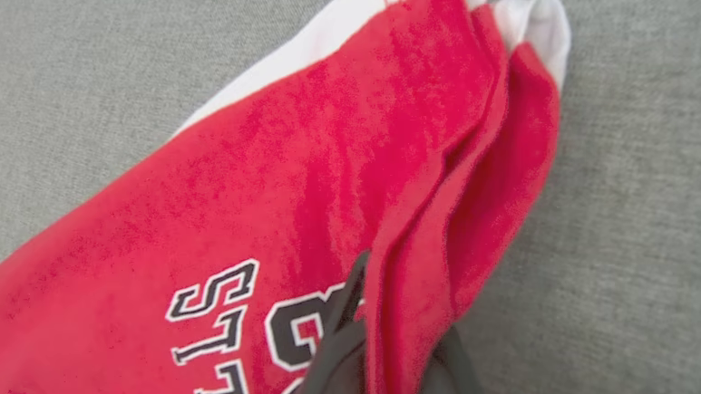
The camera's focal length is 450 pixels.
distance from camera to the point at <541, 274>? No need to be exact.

11 cm

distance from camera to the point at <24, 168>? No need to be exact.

23 cm

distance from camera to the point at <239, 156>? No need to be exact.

13 cm

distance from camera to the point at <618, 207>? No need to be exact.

10 cm

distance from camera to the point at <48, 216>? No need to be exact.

21 cm

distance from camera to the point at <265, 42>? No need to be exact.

17 cm

